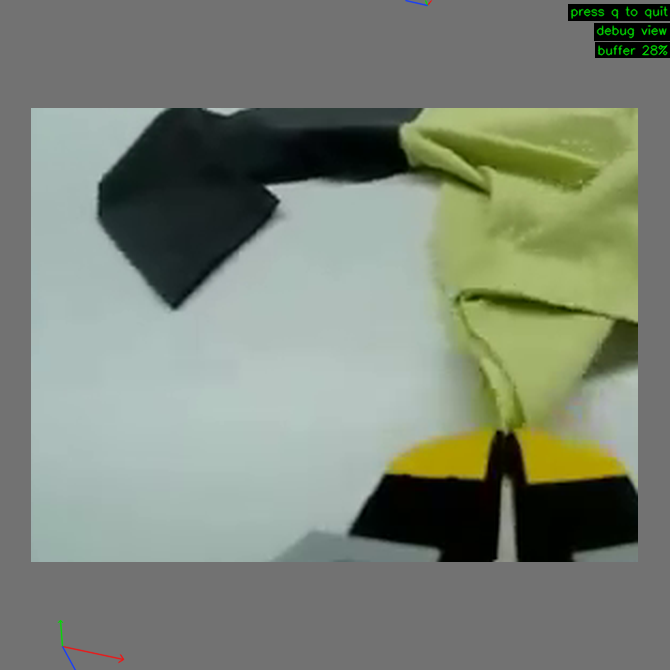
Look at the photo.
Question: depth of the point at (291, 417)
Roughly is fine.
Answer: around 19 cm

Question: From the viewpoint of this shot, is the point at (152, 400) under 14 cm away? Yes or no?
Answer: no

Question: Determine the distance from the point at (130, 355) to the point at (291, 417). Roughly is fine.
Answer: around 9 cm

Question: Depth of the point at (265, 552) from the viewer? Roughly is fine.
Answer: around 16 cm

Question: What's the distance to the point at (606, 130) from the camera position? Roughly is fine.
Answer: around 25 cm

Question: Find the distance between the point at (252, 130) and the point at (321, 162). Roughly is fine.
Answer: around 6 cm

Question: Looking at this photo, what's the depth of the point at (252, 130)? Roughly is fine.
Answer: around 28 cm

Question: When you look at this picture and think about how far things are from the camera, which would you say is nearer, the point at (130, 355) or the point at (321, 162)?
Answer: the point at (130, 355)

